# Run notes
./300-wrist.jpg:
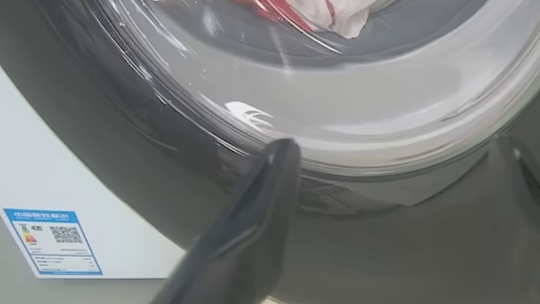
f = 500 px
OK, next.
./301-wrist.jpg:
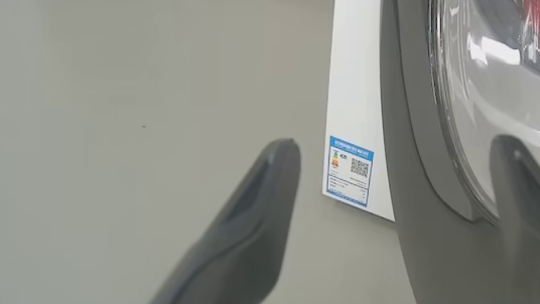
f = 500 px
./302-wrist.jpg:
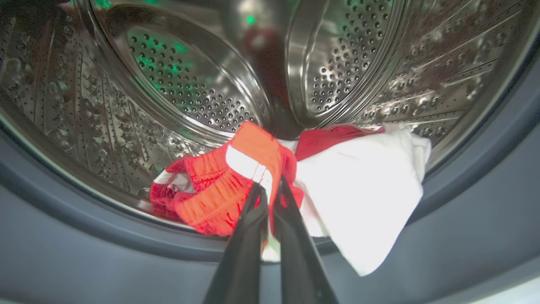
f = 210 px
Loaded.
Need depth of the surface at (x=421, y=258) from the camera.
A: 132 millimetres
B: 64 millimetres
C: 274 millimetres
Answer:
A
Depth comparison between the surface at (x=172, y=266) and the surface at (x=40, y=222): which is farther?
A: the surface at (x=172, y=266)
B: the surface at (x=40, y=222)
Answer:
A
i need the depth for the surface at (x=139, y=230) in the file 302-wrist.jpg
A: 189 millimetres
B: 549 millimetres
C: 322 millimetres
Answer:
A
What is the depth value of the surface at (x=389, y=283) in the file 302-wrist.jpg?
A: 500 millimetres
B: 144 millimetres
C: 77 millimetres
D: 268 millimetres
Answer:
B
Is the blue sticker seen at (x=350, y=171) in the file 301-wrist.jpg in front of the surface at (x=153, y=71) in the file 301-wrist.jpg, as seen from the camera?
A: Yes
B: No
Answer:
A
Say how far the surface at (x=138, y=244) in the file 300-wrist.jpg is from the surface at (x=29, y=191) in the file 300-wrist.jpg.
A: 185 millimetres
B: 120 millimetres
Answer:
B
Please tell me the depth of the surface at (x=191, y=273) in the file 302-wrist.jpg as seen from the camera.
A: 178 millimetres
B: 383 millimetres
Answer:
A
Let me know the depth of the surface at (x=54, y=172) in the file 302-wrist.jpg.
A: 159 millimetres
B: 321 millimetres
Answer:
A
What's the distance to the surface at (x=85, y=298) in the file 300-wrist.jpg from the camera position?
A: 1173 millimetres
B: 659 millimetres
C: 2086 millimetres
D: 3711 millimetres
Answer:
B
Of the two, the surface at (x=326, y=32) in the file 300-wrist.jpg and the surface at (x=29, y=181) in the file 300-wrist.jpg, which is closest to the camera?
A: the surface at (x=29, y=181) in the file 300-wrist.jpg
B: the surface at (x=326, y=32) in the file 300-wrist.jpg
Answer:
B
